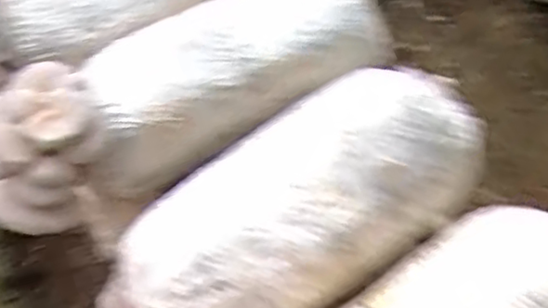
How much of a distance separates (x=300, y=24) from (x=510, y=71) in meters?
1.236

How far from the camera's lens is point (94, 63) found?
0.664 m

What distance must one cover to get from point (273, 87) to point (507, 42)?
51.10 inches

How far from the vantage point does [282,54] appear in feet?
2.155

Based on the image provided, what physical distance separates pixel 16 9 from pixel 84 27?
83 millimetres

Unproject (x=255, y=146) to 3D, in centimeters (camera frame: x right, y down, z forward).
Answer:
(-1.7, -0.7, 61.6)

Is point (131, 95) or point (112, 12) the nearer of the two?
point (131, 95)

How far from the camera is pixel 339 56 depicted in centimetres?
66.8

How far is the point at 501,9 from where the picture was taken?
1.926 m

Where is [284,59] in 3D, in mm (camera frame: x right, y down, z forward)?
(10, -91, 657)

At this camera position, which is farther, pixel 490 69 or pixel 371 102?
pixel 490 69

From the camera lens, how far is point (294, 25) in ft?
2.180

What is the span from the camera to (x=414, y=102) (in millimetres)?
588

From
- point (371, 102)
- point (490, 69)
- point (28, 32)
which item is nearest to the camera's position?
point (371, 102)

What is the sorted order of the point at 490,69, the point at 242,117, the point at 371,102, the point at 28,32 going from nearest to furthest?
the point at 371,102, the point at 242,117, the point at 28,32, the point at 490,69

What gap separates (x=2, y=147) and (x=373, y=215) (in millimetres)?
334

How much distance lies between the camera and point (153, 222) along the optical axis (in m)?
0.602

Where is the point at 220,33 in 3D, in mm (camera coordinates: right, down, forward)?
(-52, -117, 660)

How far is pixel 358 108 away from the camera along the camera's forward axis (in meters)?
0.590

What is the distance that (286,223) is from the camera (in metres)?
0.569

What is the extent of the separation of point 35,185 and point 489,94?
1392 millimetres

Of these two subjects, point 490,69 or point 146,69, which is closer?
point 146,69

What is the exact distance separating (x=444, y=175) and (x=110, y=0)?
1.300 feet
